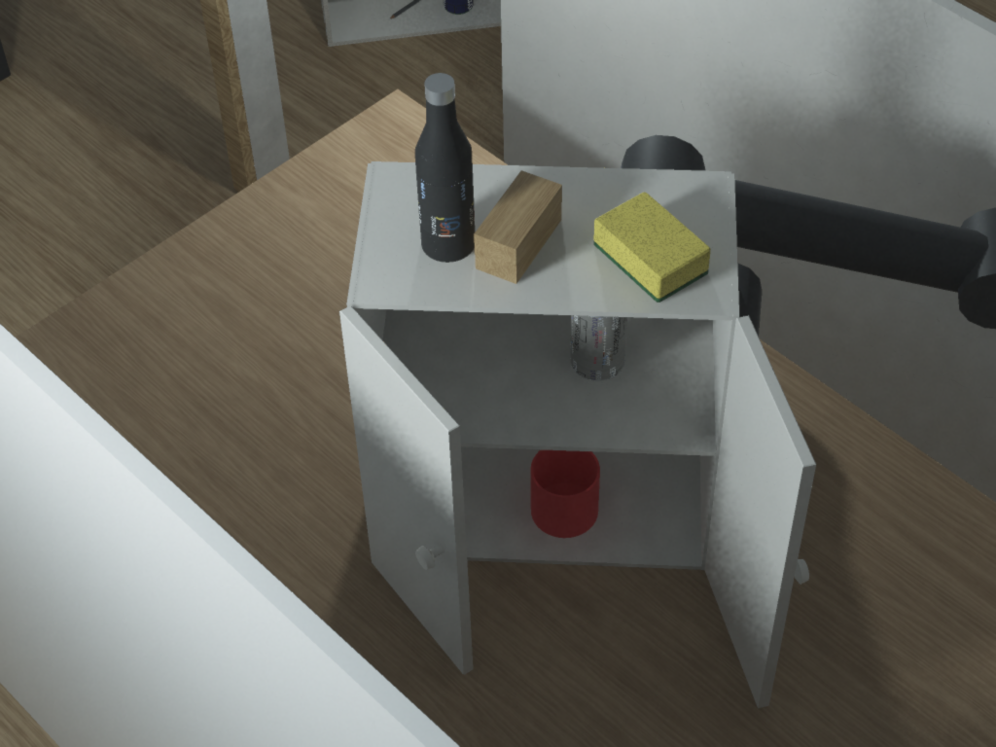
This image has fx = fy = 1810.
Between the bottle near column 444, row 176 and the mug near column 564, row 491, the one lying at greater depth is the mug.
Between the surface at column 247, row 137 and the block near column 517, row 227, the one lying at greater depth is the surface at column 247, row 137.
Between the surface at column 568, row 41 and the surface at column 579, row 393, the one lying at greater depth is the surface at column 568, row 41.
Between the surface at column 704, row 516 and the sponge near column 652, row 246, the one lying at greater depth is the surface at column 704, row 516.
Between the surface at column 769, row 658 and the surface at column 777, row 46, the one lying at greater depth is the surface at column 777, row 46.
